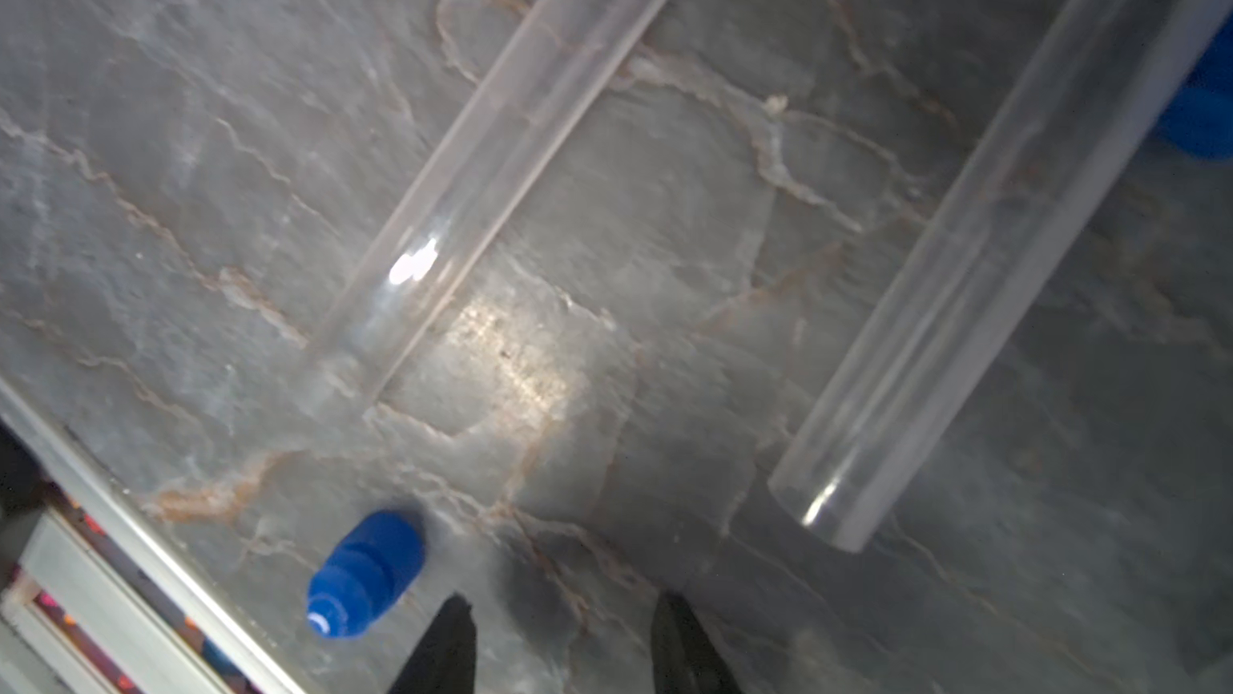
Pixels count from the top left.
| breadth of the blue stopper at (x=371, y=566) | 1.4 centimeters |
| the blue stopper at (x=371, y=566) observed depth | 10.0 centimeters |
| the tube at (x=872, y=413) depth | 8.6 centimeters |
